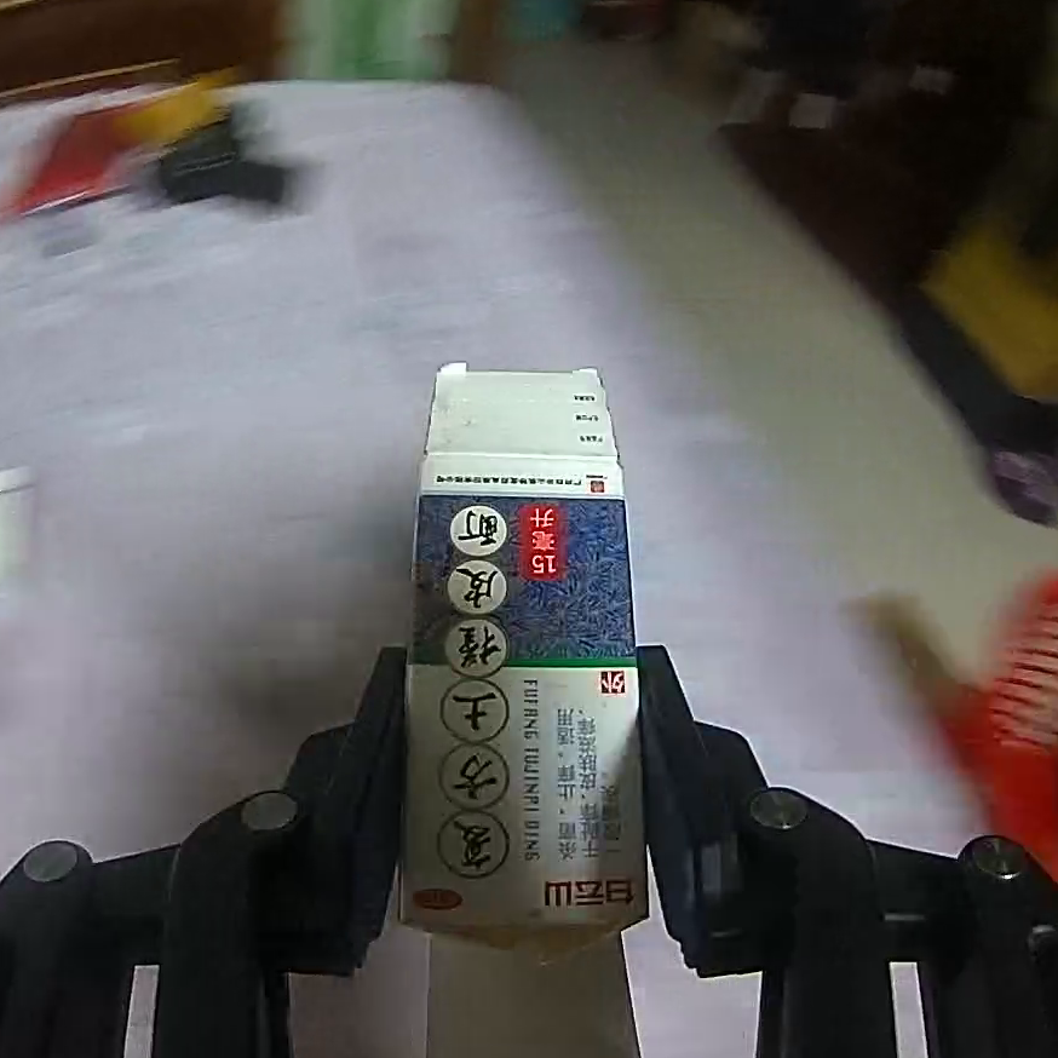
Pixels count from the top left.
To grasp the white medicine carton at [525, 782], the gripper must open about 0.032 metres.
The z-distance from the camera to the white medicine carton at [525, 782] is 0.095 metres.
